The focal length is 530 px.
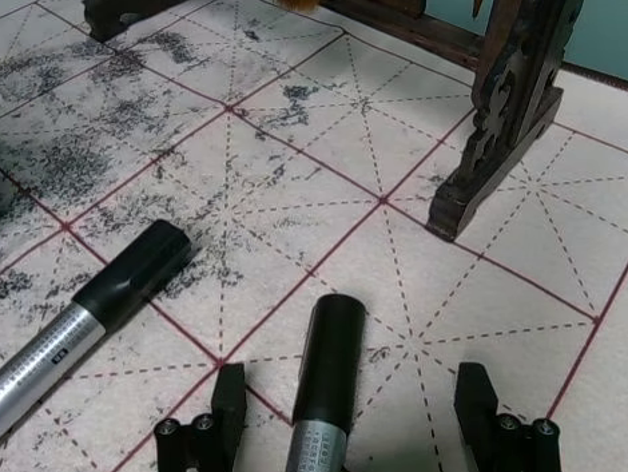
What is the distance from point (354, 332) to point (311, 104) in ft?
0.46

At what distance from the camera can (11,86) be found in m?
0.30

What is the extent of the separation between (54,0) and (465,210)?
0.32 m

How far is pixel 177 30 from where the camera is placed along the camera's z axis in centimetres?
33.0

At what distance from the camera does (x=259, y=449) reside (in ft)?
0.57

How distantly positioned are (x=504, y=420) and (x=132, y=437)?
0.388 ft

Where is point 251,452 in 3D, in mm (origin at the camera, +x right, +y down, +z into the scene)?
(-20, 70, 173)

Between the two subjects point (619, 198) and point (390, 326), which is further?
point (619, 198)

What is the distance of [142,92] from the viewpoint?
291 millimetres

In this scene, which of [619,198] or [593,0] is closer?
[619,198]

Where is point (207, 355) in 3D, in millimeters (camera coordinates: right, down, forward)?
(-39, 43, 195)

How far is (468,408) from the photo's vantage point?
0.15 metres

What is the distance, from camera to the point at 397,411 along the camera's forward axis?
7.03 inches

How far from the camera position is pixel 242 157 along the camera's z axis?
25.6cm

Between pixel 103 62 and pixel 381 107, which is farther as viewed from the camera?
pixel 103 62

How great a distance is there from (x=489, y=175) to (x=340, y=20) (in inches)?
6.70

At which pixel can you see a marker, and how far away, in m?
(333, 342), 0.179 m

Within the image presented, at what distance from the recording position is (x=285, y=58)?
0.31 meters
